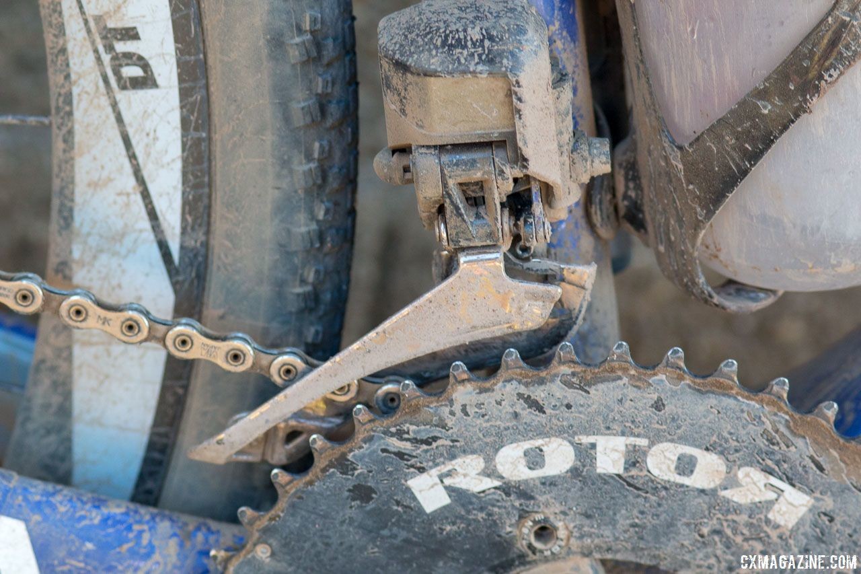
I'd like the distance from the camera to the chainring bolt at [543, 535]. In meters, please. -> 0.336 meters from the camera.
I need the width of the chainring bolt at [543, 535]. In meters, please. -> Around 0.012 meters across.
